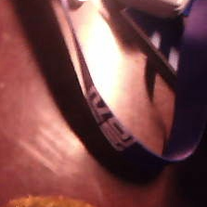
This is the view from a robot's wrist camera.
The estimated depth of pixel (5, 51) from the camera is 0.16 meters.
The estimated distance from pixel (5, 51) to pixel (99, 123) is 0.04 meters.
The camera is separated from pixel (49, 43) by 0.17 meters.
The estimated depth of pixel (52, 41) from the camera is 0.17 meters.
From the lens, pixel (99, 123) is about 0.16 meters away.
